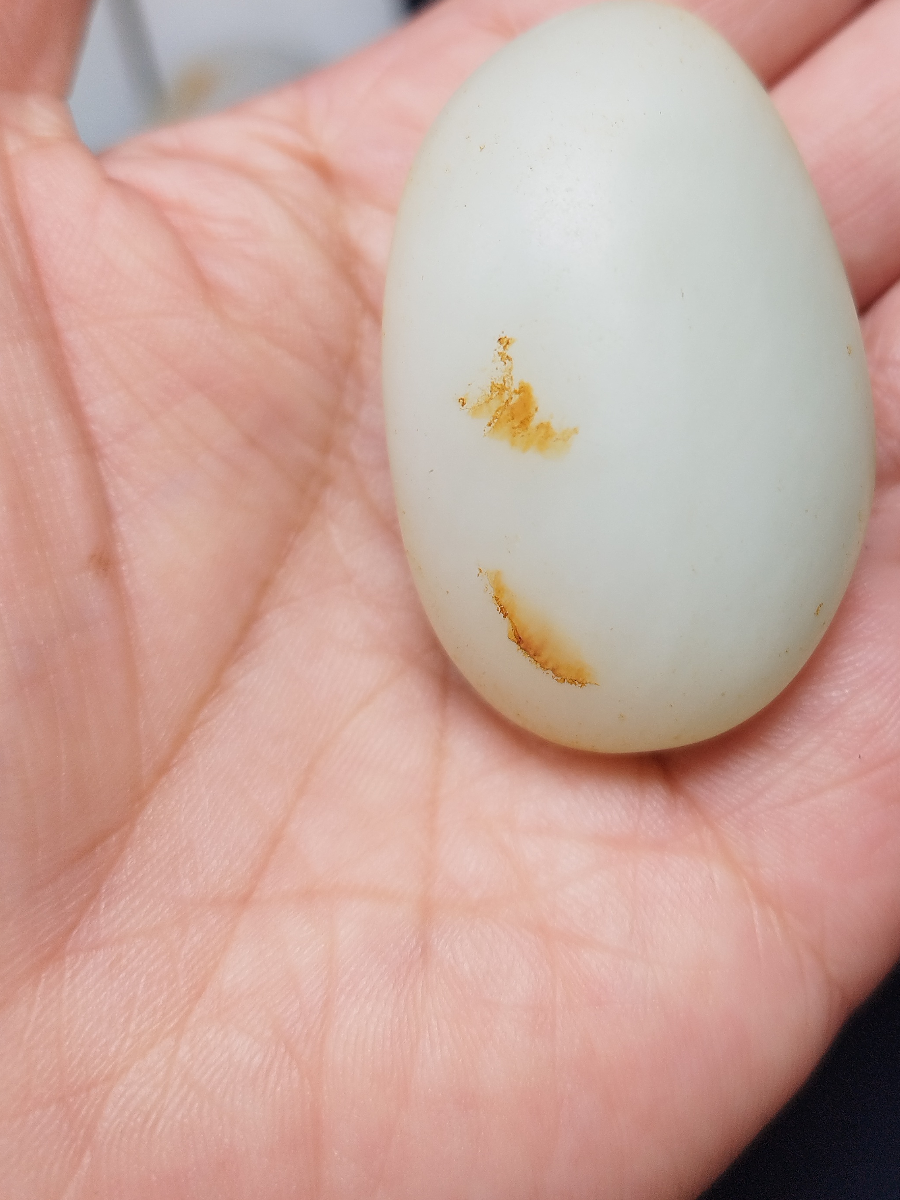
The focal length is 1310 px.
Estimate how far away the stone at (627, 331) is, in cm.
10.6
